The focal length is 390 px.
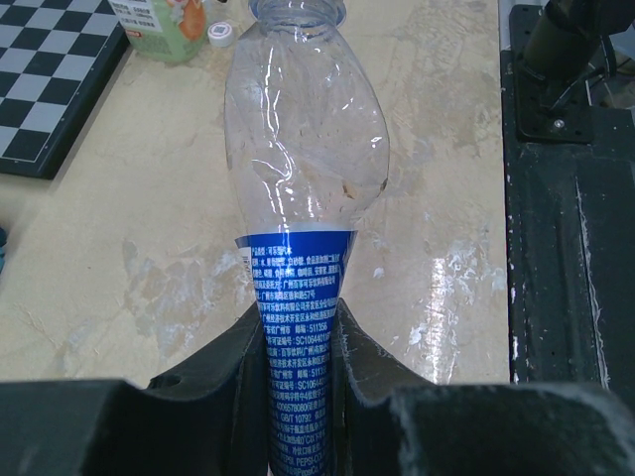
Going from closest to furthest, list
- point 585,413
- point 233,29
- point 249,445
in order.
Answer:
point 585,413 < point 249,445 < point 233,29

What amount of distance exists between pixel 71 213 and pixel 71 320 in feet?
0.348

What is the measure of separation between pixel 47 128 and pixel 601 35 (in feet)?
1.711

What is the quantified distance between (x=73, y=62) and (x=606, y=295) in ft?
1.856

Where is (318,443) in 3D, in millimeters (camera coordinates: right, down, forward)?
(-1, 53, 101)

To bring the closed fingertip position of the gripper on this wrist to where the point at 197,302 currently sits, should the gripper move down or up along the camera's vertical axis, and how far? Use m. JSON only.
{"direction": "down", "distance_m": 0.027}

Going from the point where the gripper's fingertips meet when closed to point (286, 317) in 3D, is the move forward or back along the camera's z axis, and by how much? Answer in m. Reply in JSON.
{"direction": "back", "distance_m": 0.049}

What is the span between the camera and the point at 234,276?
0.331 m

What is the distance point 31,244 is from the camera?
1.147ft

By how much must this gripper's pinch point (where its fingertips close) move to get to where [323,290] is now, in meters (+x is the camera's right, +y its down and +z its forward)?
(0.008, -0.011, -0.045)

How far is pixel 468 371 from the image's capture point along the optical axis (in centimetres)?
29.2

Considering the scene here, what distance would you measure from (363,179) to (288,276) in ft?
0.121

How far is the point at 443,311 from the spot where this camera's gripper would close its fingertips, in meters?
0.197

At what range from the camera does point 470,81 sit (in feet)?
1.375

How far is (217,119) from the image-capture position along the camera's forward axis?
406 mm

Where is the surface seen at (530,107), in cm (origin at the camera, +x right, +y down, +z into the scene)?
(20.8, -13.5, 38.6)

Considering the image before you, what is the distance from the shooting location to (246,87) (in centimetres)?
10.7

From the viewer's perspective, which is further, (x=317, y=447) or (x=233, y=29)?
(x=233, y=29)

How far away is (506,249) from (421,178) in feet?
0.326

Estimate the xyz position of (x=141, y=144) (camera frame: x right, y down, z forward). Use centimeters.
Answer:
(-18.8, -10.0, 39.5)

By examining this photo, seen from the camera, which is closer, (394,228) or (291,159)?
(291,159)

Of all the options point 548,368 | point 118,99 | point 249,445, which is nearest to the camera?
point 249,445

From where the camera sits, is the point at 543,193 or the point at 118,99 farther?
the point at 118,99

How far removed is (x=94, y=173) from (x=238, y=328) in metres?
0.353

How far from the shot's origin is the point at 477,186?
36.1 centimetres

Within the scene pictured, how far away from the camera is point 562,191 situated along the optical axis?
35.0 centimetres

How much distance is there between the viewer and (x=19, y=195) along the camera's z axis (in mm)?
373
